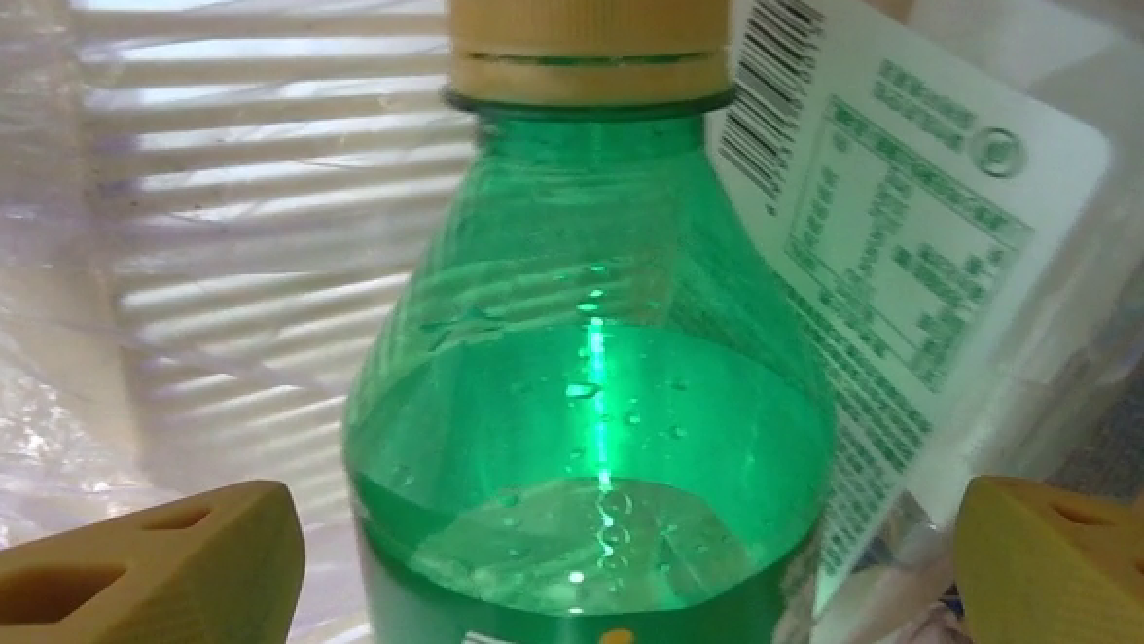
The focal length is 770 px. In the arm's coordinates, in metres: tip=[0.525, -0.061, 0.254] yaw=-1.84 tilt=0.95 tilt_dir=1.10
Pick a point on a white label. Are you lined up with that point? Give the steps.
White label: pixel (915, 265)
Going straight down, the gripper lands at: (629, 520)
Gap right in the picture ≈ 0.018 m
Gap up in the picture ≈ 0.033 m
Picture right, in the arm's axes = (cos(yaw), sin(yaw)) = (cos(-1.84), sin(-1.84)) = (-0.266, -0.964)
Picture up, in the arm's axes = (-sin(yaw), cos(yaw)) = (0.964, -0.266)
Move = gap right · picture right + gap up · picture up = 0.018 · (-0.266, -0.964) + 0.033 · (0.964, -0.266) = (0.027, -0.026) m
Goal = tip + move = (0.525, -0.061) + (0.027, -0.026) = (0.552, -0.087) m
Length of the move = √(0.027² + (-0.026)²) = 0.037 m
Lined up (within 0.02 m)? 0.037 ≥ 0.02, so no
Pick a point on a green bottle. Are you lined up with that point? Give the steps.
Green bottle: pixel (584, 421)
Going straight down, the gripper lands at: (629, 520)
Gap right in the picture ≈ 0.006 m, ignoring height (the point only appears left of the landing spot because of the viewpoint)
Gap up in the picture ≈ 0.020 m
Picture right, in the arm's axes = (cos(yaw), sin(yaw)) = (cos(-1.84), sin(-1.84)) = (-0.266, -0.964)
Picture up, in the arm's axes = (-sin(yaw), cos(yaw)) = (0.964, -0.266)
Move = gap right · picture right + gap up · picture up = 0.006 · (-0.266, -0.964) + 0.020 · (0.964, -0.266) = (0.018, -0.011) m
Goal = tip + move = (0.525, -0.061) + (0.018, -0.011) = (0.543, -0.072) m
Length of the move = √(0.018² + (-0.011)²) = 0.021 m
Lined up (within 0.02 m)? 0.021 ≥ 0.02, so no
